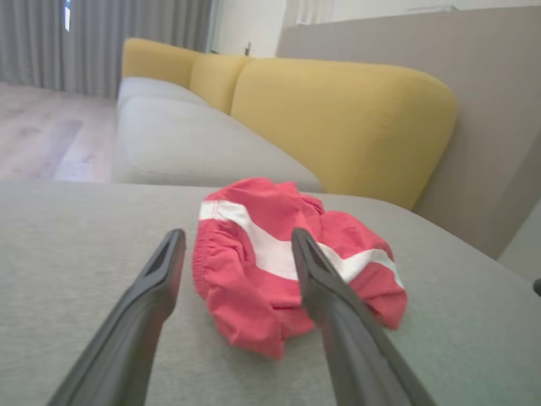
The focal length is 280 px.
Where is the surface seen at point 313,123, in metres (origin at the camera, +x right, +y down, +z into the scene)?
(0.143, -0.267, 0.967)

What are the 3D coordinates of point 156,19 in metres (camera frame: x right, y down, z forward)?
(-1.258, -2.049, 2.972)

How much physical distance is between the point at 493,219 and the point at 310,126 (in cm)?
59.6

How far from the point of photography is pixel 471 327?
1.017 ft

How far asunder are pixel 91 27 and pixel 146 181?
127.90 inches

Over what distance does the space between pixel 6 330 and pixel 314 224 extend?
256 mm

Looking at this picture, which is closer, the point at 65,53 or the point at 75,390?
the point at 75,390

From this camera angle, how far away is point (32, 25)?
2474mm

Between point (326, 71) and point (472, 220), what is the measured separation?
0.641 metres

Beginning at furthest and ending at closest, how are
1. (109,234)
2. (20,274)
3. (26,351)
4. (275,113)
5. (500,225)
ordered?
(275,113)
(500,225)
(109,234)
(20,274)
(26,351)

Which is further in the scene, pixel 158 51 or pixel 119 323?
pixel 158 51

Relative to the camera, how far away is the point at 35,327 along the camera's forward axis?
15.9 centimetres

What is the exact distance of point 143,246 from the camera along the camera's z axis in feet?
0.856

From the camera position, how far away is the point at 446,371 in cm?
24.6

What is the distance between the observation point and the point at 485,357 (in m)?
0.277

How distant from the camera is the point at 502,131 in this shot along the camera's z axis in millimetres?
785

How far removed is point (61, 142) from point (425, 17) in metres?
1.833

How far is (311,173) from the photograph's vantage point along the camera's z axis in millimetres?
880

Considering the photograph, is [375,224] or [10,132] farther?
[10,132]

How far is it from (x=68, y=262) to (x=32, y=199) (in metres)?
0.137

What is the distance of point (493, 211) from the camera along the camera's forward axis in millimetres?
802

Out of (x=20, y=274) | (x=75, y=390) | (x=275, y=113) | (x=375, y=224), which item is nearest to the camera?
(x=75, y=390)

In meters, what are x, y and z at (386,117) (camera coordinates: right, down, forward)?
(0.297, -0.220, 0.756)
